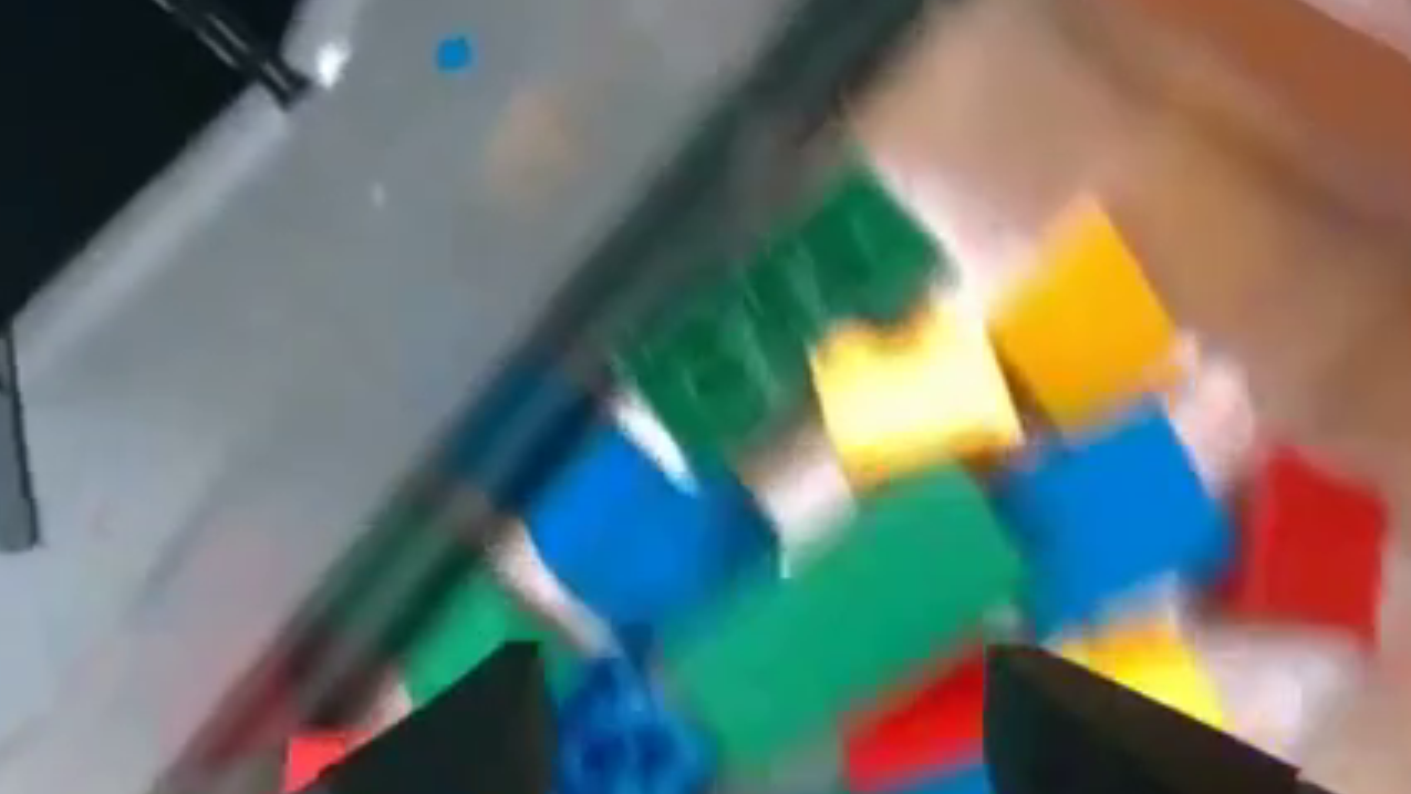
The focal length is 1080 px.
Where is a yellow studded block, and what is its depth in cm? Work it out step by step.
Location: (917, 410)
Endpoints: (822, 418), (997, 368)
Apparent span = √((997 − 822)² + (418 − 368)²) = 182 px
Real span ≈ 3.1 cm
Distance = focal length × real span / apparent span = 1080 × 3.1 / 182 = 18.4 cm
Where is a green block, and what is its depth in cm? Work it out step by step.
Location: (815, 639)
Endpoints: (701, 716), (994, 521)
Apparent span = √((994 − 701)² + (716 − 521)²) = 352 px
Real span ≈ 6.0 cm
Distance = focal length × real span / apparent span = 1080 × 6.0 / 352 = 18.4 cm
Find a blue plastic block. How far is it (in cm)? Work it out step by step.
Location: (1110, 513)
Endpoints: (1076, 441), (1136, 589)
Apparent span = √((1136 − 1076)² + (589 − 441)²) = 160 px
Real span ≈ 2.7 cm
Distance = focal length × real span / apparent span = 1080 × 2.7 / 160 = 18.2 cm
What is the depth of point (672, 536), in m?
0.21
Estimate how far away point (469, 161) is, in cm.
123.4
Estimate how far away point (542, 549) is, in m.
0.22
